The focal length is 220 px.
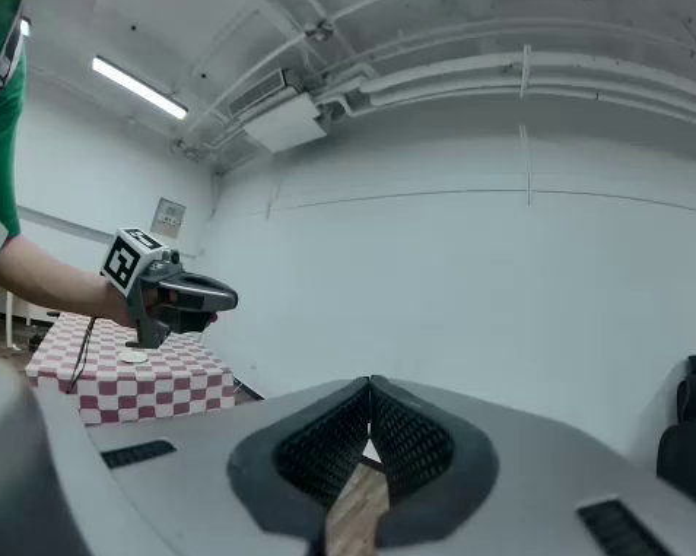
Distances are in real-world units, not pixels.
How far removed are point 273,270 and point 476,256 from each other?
1.862 meters

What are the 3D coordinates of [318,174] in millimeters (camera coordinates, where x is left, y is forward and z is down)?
(313, 2119, -1049)

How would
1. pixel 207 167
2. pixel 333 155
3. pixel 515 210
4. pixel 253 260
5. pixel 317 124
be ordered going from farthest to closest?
1. pixel 207 167
2. pixel 253 260
3. pixel 333 155
4. pixel 317 124
5. pixel 515 210

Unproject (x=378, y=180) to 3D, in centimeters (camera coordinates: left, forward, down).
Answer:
(-24.1, 170.6, -80.8)

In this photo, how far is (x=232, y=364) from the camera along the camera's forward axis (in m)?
2.460

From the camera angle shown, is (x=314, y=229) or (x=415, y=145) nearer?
(x=415, y=145)

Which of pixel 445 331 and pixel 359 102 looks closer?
pixel 445 331

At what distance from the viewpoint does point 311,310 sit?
1880 millimetres

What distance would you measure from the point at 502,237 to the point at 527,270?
255 millimetres

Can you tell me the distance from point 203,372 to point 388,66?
2455 millimetres

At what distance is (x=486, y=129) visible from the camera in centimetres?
125.5

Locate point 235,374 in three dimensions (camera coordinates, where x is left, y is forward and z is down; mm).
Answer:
(1339, 2406, 1131)

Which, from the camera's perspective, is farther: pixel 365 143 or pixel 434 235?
pixel 365 143

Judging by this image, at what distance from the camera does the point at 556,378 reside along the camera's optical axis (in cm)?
85.0

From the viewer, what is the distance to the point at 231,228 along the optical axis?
295.5 cm

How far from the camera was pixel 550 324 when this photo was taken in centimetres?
92.1

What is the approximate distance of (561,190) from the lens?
0.940 metres

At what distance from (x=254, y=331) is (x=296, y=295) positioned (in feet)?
2.413

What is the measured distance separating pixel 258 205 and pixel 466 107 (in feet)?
8.153

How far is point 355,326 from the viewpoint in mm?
1626

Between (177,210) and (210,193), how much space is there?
0.635 meters

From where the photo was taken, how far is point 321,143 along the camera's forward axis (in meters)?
2.202

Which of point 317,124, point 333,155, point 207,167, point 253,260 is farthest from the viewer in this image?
point 207,167
